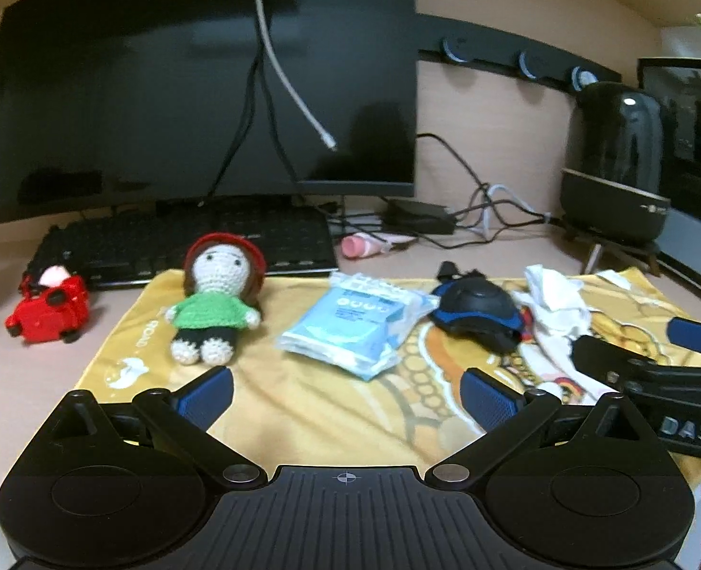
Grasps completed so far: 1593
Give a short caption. A crocheted doll and other small items on a yellow cloth in front of a monitor.
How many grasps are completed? 1593 grasps
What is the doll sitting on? A yellow printed cloth on a desk
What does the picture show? A black gripper faces a desk with a crocheted doll, a red toy, a blue and white plastic packet, a black and blue item and crumpled white tissue, with a monitor and keyboard behind them.
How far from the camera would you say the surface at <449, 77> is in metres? 0.521m
